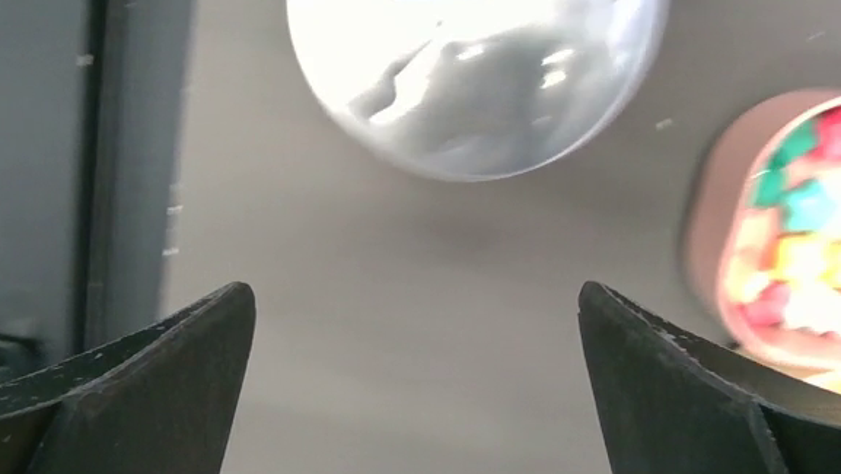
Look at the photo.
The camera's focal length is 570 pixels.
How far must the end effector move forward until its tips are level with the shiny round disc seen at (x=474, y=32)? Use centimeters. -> 3.7 cm
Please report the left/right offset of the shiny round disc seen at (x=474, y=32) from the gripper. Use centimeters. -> 1.4 cm to the right
